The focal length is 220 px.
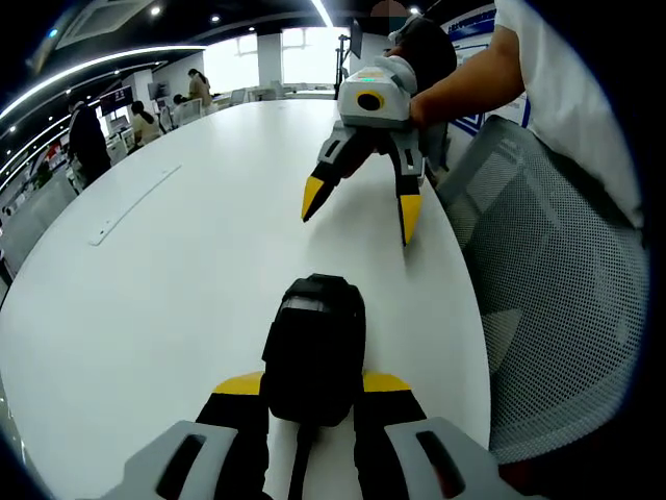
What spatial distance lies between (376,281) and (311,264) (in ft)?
0.225

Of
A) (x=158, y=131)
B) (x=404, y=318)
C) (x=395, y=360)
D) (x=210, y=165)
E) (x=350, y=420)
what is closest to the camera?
(x=350, y=420)

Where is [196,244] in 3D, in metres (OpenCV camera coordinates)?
(-0.159, -0.024, 0.244)

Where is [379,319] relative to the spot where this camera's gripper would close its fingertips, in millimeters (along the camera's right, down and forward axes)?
(46, -9, 73)

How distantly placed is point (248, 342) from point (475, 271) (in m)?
0.278

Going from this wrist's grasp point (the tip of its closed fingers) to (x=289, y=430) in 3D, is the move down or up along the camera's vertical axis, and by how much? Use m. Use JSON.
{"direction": "down", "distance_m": 0.061}

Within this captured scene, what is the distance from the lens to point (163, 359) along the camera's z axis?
0.146 m

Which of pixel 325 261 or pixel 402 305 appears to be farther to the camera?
pixel 325 261

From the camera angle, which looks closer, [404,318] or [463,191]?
[404,318]

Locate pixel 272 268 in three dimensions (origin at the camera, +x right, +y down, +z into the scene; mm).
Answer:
(-53, 5, 224)

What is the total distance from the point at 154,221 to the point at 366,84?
13.86 inches

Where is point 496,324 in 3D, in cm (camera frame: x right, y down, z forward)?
(19.5, 6.9, 18.6)

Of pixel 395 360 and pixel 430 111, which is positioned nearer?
pixel 395 360

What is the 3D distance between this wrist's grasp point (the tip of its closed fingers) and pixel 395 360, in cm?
7.6

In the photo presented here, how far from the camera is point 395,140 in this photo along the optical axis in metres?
0.214

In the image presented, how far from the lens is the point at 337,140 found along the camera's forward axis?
0.750 feet

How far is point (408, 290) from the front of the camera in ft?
0.693

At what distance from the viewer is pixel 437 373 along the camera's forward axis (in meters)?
0.153

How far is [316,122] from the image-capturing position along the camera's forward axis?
70.2 cm

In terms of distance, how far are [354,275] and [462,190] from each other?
0.860ft

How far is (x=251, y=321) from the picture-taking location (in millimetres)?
182

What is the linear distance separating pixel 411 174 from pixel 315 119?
2.386 feet

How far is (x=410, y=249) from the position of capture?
252 millimetres

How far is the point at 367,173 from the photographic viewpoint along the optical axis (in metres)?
0.389

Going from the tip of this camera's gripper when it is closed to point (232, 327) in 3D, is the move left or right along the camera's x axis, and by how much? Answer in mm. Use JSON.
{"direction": "left", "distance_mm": 83}

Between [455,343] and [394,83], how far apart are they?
25.1 cm

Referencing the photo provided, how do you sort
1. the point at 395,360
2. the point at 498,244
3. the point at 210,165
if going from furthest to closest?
the point at 210,165 > the point at 498,244 > the point at 395,360
